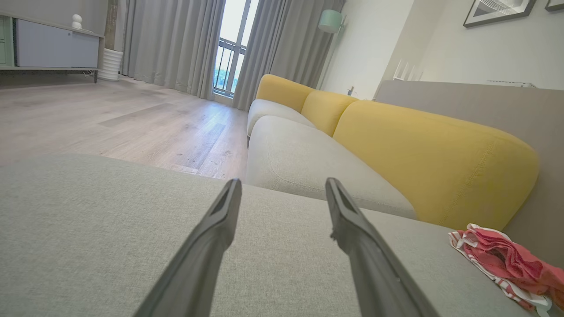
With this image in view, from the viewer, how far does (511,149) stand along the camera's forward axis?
2.101ft

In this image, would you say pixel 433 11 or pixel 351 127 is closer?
pixel 351 127

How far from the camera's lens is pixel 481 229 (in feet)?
1.382

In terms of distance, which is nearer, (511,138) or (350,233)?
(350,233)

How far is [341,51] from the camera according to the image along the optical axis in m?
2.884

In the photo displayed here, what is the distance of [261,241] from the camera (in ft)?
0.922

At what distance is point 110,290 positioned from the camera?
0.173 m

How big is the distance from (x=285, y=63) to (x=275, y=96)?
103.4cm

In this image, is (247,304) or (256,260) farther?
(256,260)

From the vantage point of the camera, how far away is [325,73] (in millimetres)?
3286

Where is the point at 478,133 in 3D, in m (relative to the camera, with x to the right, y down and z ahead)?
(0.657, -0.116, 0.698)

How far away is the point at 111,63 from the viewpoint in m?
2.453

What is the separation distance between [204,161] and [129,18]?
3036 mm

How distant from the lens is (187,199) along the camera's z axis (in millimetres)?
324

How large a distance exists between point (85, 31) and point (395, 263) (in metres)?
2.896

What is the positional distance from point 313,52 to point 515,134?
10.404ft

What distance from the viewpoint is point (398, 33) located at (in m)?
1.720

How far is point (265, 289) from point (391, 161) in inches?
37.97

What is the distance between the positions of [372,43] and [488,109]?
1544 millimetres

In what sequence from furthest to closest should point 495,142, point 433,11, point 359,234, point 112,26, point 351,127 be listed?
point 112,26, point 433,11, point 351,127, point 495,142, point 359,234

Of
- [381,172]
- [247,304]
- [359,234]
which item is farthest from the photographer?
[381,172]

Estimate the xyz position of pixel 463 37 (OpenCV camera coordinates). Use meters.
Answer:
(1.253, -0.904, 1.421)

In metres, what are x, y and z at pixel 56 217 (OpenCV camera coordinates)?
(-0.245, 0.054, 0.223)
